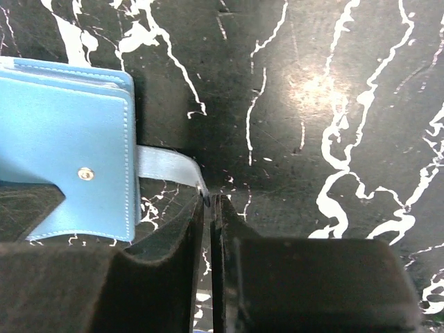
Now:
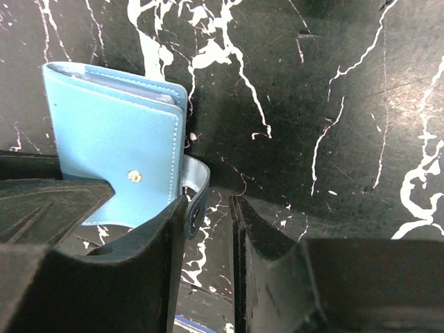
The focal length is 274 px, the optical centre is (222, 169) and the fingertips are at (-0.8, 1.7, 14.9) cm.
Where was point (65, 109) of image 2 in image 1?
out of view
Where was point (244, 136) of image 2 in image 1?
[180, 116]
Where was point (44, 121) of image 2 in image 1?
out of view
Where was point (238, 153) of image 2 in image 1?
[176, 134]
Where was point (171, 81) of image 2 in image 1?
[108, 68]
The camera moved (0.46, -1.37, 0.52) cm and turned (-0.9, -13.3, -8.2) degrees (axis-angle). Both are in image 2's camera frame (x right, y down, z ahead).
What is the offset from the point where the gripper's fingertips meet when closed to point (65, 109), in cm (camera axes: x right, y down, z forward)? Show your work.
In image 1: out of view, so can't triangulate
Depth ≈ 13.8 cm
Right of the camera = (x - centre x) * depth / focal length = (65 - 222) * 13.8 / 274 = -7.9 cm
Down from the camera = (y - centre y) * depth / focal length = (109 - 169) * 13.8 / 274 = -3.0 cm
Offset = (right, down, depth) - fingertips = (-7.9, -3.0, 13.8) - (-0.8, 1.7, 14.9) = (-7.1, -4.7, -1.1) cm
Between the fingers? no
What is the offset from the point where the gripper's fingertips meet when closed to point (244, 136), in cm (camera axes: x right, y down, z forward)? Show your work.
In image 1: (180, 116)
Lens distortion: small
Without the rotation = (180, 116) rotated by (0.9, 13.3, 8.2) degrees = (252, 111)
Parallax in y = 111 - 136 = -25 px
Pixels from centre = 111 - 169 = -58 px
Depth = (focal length * move down - pixels from centre * move ahead) / parallax = (274 * (-1.37) - (-58) * 0.52) / (-25) = (-375.38 - (-30.16)) / (-25) = -345.22 / (-25) = 13.8 cm
Right of the camera = (x - centre x) * depth / focal length = (244 - 222) * 13.8 / 274 = 1.1 cm
Down from the camera = (y - centre y) * depth / focal length = (136 - 169) * 13.8 / 274 = -1.7 cm
Offset = (right, down, depth) - fingertips = (1.1, -1.7, 13.8) - (-0.8, 1.7, 14.9) = (1.9, -3.4, -1.1) cm
Between the fingers? no
